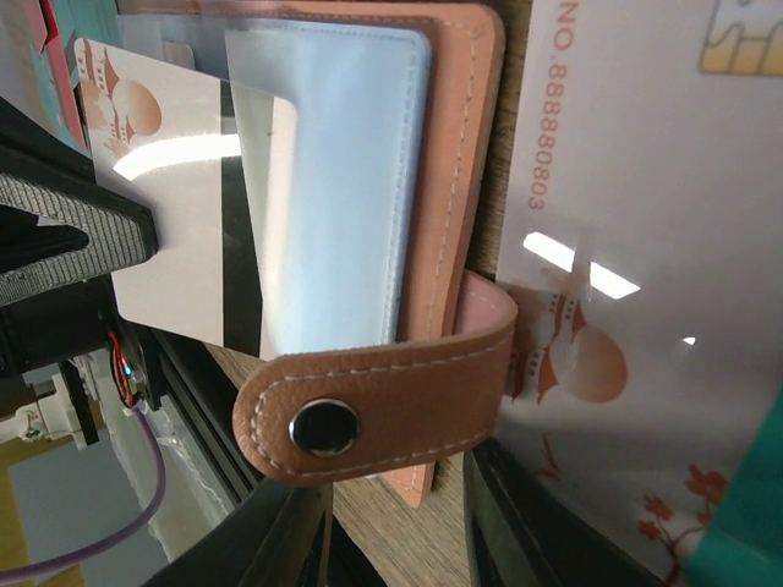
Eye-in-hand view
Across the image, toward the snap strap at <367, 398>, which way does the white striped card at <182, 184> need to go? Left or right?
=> right
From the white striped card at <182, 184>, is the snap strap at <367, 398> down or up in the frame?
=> down
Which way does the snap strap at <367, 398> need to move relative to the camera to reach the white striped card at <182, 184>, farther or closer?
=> farther
